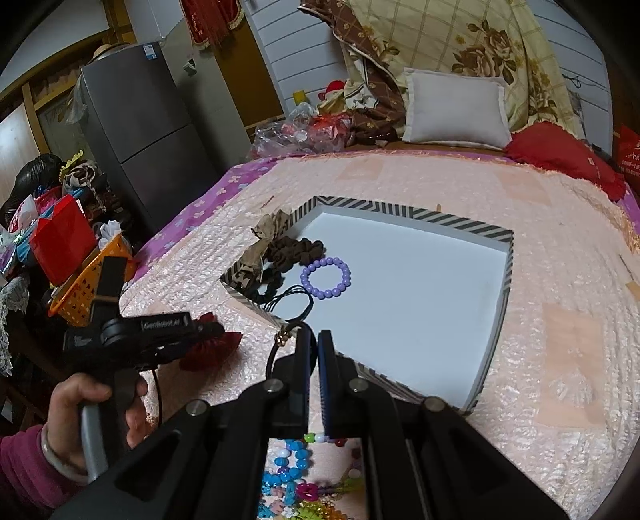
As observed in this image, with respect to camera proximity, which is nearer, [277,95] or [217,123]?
[277,95]

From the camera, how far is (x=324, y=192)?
51.6 cm

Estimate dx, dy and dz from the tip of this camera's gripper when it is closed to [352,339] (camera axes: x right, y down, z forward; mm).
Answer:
(43, 29, 110)

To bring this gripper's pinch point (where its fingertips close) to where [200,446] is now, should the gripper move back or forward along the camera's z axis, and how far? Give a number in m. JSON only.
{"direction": "back", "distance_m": 0.078}

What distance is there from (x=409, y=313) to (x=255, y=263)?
7.74 inches

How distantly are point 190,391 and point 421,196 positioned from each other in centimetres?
47.2

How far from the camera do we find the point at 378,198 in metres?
0.432

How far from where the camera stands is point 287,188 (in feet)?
1.954

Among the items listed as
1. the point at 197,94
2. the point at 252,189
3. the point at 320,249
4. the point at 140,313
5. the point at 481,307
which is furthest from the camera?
the point at 197,94

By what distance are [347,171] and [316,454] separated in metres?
0.579

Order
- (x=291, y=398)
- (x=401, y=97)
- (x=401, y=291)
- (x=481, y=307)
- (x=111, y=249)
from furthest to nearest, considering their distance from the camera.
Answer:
(x=401, y=97)
(x=111, y=249)
(x=401, y=291)
(x=481, y=307)
(x=291, y=398)

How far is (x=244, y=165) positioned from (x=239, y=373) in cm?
85.1

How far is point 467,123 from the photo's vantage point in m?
0.580

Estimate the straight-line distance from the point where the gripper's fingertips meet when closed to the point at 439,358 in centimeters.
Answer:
14.0

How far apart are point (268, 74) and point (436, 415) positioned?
1498 millimetres

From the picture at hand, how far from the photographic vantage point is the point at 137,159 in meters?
0.977

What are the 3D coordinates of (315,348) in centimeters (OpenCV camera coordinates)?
(0.3, 3.7, 11.9)

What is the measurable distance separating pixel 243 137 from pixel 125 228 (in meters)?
0.962

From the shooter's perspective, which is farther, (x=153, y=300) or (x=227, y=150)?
(x=227, y=150)

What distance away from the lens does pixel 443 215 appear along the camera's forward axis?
0.923 ft

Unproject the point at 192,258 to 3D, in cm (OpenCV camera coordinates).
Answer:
(-24.9, -3.3, 48.4)

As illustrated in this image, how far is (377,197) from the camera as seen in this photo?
43.6 cm

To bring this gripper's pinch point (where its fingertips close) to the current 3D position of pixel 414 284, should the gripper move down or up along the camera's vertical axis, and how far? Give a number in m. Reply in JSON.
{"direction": "up", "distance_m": 0.025}

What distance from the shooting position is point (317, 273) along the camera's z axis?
0.327 meters

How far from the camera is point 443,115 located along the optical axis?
62.9 centimetres

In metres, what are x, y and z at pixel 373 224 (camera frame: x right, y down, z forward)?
(0.100, -0.077, 0.365)
